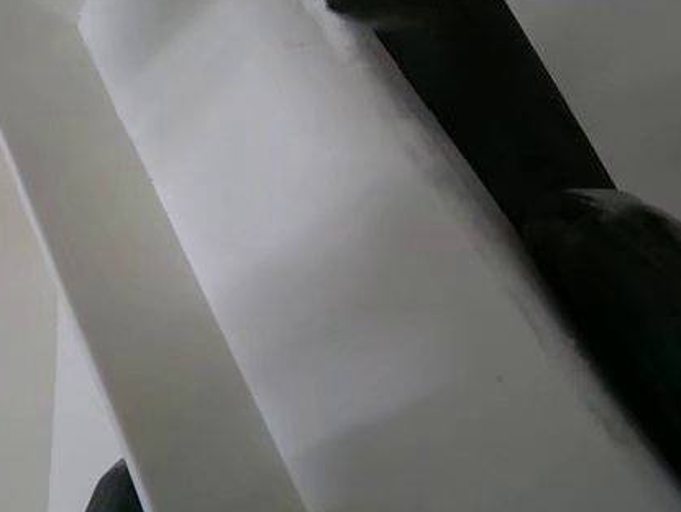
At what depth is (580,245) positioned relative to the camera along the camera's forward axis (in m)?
0.080

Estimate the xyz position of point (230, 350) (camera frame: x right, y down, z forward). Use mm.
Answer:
(-21, 18, 125)

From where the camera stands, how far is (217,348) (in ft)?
0.396

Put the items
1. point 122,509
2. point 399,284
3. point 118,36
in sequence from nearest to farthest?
point 122,509, point 399,284, point 118,36

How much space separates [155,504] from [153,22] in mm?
119

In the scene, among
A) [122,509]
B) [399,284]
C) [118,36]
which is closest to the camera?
[122,509]

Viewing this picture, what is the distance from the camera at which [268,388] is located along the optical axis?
12.2 centimetres

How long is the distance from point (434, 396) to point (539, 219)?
0.036 metres

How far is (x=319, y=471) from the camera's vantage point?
0.377ft

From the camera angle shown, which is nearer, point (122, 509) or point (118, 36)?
point (122, 509)

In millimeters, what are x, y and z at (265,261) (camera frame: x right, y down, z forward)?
(-14, 1, 127)

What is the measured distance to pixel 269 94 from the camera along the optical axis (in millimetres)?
131

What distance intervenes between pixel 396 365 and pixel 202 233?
0.050 metres

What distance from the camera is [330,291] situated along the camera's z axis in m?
0.119

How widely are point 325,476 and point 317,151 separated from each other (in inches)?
2.26

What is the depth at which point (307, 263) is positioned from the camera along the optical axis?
0.123 m

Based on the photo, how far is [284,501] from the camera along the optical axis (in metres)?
0.106

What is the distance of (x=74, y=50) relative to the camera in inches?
6.14

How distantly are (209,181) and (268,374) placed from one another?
41 millimetres

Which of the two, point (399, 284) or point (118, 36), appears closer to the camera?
point (399, 284)

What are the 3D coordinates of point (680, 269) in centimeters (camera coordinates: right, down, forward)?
(3.5, 0.1, 6.9)

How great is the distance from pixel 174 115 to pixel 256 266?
0.040m
